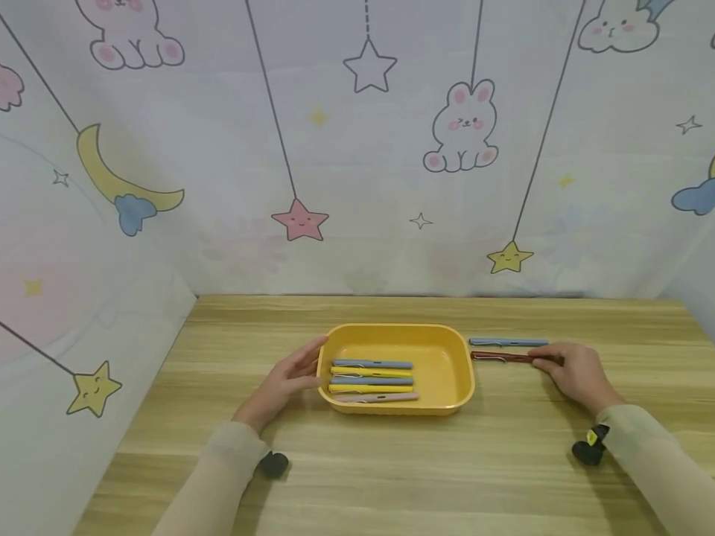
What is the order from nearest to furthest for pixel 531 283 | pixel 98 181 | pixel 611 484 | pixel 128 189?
pixel 611 484
pixel 98 181
pixel 128 189
pixel 531 283

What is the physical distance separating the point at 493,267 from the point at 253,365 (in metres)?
0.506

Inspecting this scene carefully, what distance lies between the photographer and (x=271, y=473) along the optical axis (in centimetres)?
51.9

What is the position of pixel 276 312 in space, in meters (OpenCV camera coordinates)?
(-0.169, 0.102, 0.759)

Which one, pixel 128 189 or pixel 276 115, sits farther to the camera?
pixel 128 189

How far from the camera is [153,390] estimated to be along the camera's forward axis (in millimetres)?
629

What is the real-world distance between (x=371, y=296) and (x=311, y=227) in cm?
23.2

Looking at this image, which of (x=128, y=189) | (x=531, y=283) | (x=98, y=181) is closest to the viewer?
(x=98, y=181)

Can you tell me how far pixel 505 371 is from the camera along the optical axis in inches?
24.81

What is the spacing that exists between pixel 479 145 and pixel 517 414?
0.466 metres

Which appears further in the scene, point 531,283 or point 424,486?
point 531,283

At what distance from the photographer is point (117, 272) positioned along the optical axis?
1.920 ft

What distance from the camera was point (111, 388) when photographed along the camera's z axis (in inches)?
21.92

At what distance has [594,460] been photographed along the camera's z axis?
0.487 metres

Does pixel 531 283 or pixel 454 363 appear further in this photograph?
pixel 531 283

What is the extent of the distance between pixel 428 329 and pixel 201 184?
1.582 feet

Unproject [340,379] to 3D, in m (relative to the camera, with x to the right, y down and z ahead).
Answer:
(-0.029, 0.210, 0.617)

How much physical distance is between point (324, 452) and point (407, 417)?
0.464 ft

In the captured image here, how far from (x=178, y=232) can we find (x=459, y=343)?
55.7cm

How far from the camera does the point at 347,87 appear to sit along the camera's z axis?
0.494 m

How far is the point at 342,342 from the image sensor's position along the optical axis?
2.148ft

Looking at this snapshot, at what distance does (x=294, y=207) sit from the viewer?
65.2 cm

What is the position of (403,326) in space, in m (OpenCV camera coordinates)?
(0.084, 0.117, 0.659)
